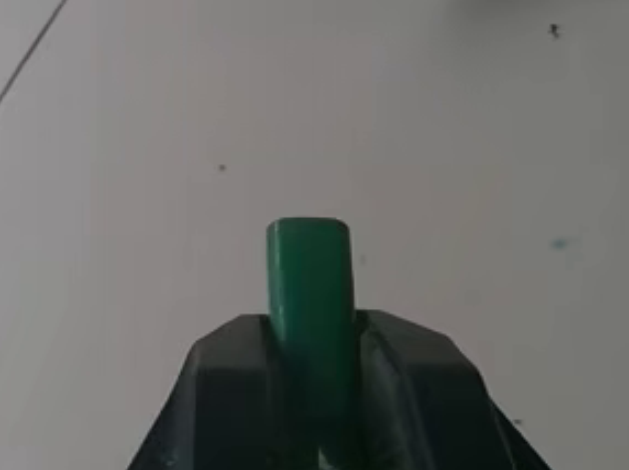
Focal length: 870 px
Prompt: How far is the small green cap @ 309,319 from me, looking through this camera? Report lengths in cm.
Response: 9.3cm

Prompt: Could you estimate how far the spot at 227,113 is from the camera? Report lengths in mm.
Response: 241mm

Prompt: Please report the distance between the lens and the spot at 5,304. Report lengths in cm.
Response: 21.6cm

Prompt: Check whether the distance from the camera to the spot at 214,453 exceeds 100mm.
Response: No

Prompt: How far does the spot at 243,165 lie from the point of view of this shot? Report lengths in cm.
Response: 22.7cm

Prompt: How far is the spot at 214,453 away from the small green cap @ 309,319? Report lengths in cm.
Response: 2.7cm

